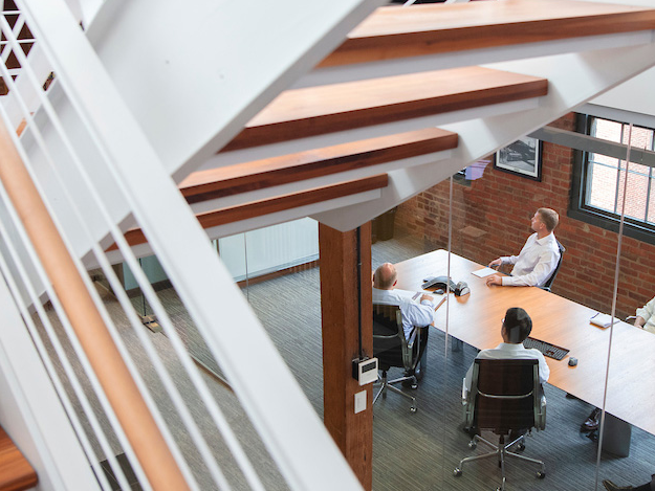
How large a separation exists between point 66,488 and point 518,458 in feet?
10.2

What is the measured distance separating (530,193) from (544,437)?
125 cm

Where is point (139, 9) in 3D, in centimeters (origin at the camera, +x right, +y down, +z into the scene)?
(-27, -35, 119)

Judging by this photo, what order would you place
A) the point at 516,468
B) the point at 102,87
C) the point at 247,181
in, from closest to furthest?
1. the point at 102,87
2. the point at 247,181
3. the point at 516,468

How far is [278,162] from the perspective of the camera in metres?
1.98

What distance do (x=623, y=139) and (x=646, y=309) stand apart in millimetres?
774

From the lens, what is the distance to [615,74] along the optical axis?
1632 millimetres

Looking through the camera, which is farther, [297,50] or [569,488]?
[569,488]

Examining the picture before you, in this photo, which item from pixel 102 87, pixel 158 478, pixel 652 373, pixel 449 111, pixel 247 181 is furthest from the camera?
pixel 652 373

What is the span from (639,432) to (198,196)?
260 cm

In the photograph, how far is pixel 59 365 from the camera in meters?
6.09

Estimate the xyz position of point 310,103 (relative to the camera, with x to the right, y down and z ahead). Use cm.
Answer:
(-3, -29, 162)

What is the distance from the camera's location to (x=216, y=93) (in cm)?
109

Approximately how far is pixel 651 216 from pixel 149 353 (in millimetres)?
2908

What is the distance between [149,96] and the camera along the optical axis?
1.23m

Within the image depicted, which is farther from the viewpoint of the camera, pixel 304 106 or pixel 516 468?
pixel 516 468

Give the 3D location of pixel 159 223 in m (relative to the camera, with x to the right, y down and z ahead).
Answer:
(-0.18, -0.03, 0.90)

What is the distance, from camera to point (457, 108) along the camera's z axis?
1597 mm

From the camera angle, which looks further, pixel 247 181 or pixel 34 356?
pixel 247 181

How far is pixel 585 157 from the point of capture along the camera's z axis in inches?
143

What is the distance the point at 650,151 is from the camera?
331 cm

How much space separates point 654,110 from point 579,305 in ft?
3.43

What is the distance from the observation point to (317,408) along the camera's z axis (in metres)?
5.49
